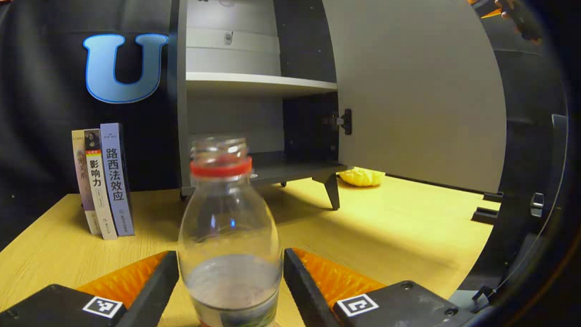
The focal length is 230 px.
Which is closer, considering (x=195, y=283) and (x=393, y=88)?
(x=195, y=283)

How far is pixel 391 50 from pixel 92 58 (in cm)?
84.5

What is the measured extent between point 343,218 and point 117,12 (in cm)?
104.0

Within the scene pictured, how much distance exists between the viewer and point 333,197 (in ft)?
1.80

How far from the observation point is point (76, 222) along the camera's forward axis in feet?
1.12

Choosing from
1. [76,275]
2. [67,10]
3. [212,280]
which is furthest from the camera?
[67,10]

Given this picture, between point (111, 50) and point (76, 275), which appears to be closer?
point (76, 275)

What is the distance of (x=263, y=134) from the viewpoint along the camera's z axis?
2.206ft

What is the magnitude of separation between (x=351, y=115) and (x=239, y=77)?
25.6 cm

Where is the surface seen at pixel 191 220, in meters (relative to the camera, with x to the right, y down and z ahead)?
(-0.051, 0.036, 0.110)

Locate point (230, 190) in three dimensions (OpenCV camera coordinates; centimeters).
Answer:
(-3.0, 1.6, 11.1)

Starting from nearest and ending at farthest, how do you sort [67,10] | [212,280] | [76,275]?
[212,280]
[76,275]
[67,10]

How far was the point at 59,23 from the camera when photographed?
31.1 cm

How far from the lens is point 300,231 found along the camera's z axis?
1.502 ft

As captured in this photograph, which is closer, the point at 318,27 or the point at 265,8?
the point at 318,27

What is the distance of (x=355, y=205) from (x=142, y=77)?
0.79 m

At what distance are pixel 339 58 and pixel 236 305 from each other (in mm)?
529

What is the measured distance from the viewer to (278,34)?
66.2 cm

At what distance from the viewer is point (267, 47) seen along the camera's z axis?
0.65 meters

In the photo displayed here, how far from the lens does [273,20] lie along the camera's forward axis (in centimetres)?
64.8

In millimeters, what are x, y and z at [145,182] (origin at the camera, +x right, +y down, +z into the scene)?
(-471, 81, 640)

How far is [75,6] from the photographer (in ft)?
1.08

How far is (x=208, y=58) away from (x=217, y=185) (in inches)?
23.24
